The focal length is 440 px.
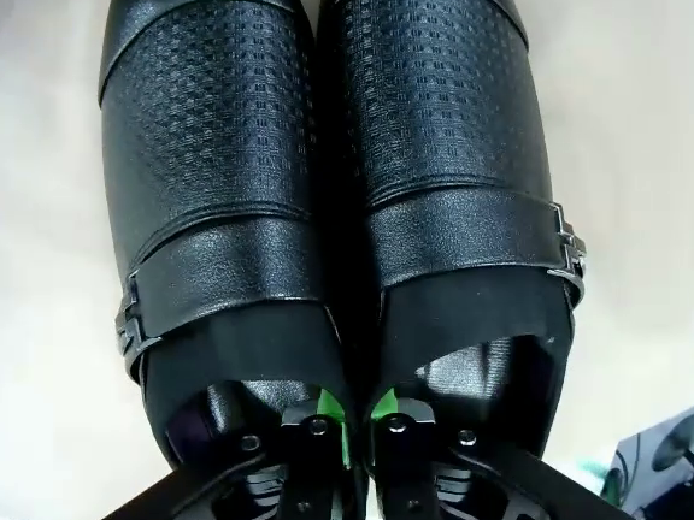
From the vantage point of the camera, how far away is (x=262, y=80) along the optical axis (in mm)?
117

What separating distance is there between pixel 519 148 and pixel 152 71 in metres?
0.114

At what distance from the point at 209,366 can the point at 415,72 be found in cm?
9.6

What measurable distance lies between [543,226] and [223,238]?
0.086 metres

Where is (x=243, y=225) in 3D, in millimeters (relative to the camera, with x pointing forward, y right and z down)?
(108, -26, -9)

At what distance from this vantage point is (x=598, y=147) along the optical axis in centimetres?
19.2

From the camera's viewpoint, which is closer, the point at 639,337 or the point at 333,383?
the point at 333,383

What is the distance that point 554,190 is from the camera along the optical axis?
197 millimetres

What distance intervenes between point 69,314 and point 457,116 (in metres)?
0.196

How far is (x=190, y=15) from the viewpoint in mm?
114

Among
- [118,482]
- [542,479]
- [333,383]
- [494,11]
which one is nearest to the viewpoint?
[542,479]

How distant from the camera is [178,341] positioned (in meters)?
0.103

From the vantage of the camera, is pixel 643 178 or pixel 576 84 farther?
pixel 643 178

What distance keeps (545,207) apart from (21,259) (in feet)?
0.745

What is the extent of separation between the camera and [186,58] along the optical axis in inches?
4.49

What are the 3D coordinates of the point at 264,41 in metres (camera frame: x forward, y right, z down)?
(0.119, -0.025, -0.066)

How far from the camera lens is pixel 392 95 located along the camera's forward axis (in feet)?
0.382

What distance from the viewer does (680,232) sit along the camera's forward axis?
216mm

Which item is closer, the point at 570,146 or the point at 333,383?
the point at 333,383

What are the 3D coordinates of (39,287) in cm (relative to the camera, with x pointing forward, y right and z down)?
(18.0, -15.4, 1.4)

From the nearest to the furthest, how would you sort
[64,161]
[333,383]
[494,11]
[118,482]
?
[333,383] < [494,11] < [64,161] < [118,482]

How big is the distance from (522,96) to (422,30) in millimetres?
39

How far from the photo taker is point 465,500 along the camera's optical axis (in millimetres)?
93
